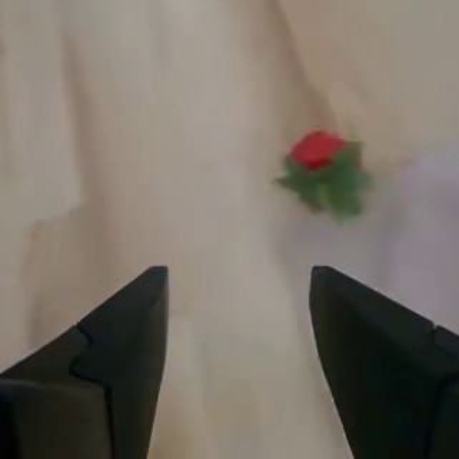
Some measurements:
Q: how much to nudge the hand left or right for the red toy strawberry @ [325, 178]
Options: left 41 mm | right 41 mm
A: right 41 mm
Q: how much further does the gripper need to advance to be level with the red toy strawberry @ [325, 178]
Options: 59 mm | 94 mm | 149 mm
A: 94 mm
